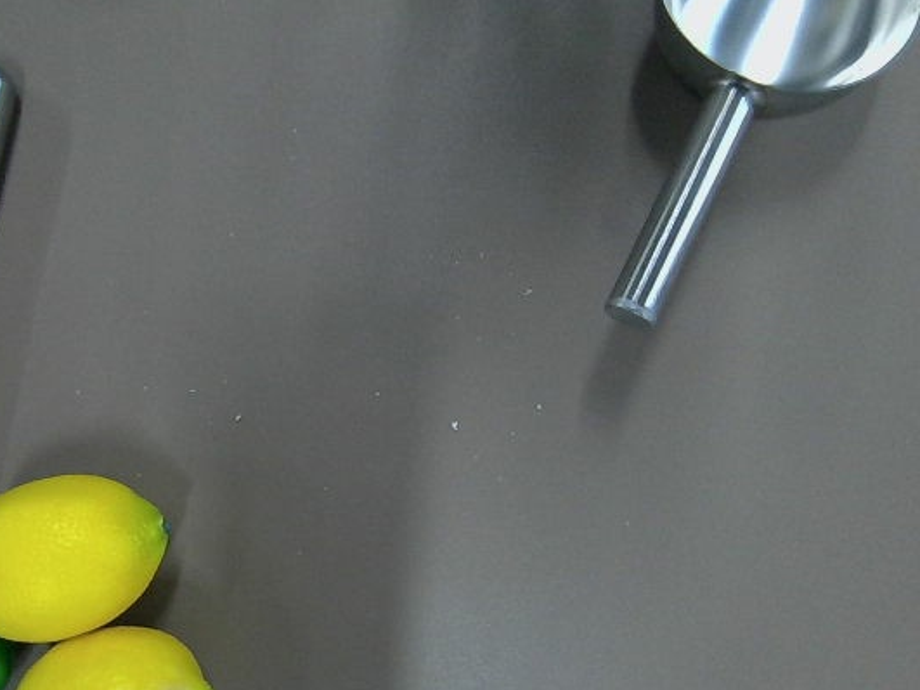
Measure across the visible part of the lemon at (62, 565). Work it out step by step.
True size ~ 6.5 cm
Edges: (34, 480), (85, 632)
Apparent size = sqrt((85 - 34)**2 + (632 - 480)**2) = 160 px
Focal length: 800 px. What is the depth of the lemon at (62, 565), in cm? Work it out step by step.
Depth = focal length * true size / apparent size = 800 * 6.5 / 160 = 32.5 cm
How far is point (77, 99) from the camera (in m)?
0.373
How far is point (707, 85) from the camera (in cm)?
29.9
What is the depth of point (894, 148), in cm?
32.5
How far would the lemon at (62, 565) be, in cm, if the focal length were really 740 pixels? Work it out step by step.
Depth = focal length * true size / apparent size = 740 * 6.5 / 160 = 30.1 cm
